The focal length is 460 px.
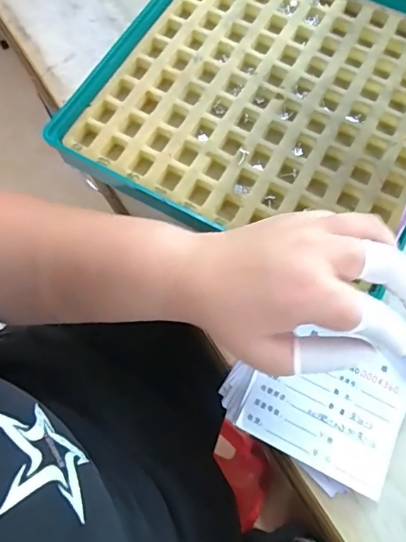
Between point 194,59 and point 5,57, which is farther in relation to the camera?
point 5,57

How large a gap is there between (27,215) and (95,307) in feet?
0.24

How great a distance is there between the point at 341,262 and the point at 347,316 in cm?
2.7

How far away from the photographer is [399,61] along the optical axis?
368 mm

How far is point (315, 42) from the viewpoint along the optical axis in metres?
0.38

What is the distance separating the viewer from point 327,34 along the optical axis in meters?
0.38

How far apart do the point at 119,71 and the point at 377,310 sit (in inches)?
11.32

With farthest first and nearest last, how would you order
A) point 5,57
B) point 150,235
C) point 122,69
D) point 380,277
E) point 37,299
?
point 5,57 > point 122,69 > point 37,299 > point 150,235 > point 380,277

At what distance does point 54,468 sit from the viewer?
0.24 metres

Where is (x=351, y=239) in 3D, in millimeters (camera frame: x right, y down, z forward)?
(75, -16, 228)

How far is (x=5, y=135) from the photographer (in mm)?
1409

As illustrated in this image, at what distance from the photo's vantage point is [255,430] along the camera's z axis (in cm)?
29.9

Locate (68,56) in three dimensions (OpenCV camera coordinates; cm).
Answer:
(-12.0, -19.2, 41.3)

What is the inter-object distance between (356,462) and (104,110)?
317 mm

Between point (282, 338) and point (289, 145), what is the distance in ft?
0.57

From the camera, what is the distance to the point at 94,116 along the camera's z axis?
0.37 m

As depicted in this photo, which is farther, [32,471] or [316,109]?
[316,109]

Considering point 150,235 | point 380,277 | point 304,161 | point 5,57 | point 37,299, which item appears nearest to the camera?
point 380,277

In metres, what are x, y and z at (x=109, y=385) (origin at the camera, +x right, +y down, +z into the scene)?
(-0.120, 0.147, 0.623)

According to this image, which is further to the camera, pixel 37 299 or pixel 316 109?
pixel 316 109

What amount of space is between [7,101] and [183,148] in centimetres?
122.4

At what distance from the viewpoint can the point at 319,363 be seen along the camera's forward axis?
0.796ft

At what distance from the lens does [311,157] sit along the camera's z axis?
1.129 feet
